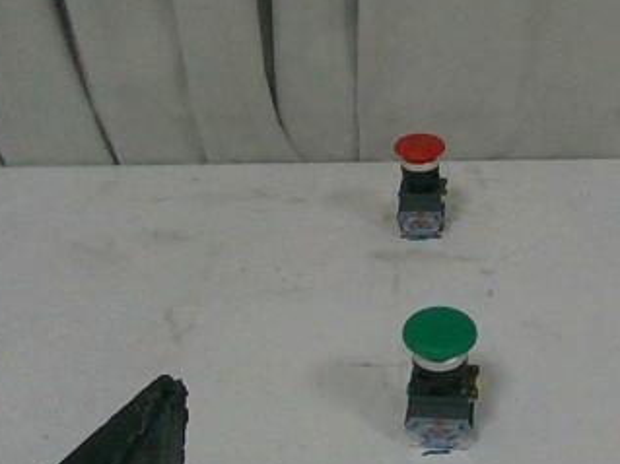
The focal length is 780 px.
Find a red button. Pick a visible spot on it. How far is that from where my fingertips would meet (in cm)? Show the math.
Where the fingertips would meet: at (467, 379), depth ≈ 10.0 cm
Red button: at (416, 148), depth ≈ 58.0 cm
Ahead = object depth − fingertip depth = 58.0 − 10.0 = 48.0 cm
Right of the fingertips ≈ -0.1 cm
Down from the fingertips ≈ -6.5 cm
Total distance = √(ahead² + right² + down²) = √(48.0² + (-0.1)² + (-6.5)²) = 48.4 cm
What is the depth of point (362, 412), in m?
0.453
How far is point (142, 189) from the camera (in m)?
0.691
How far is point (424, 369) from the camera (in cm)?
40.6
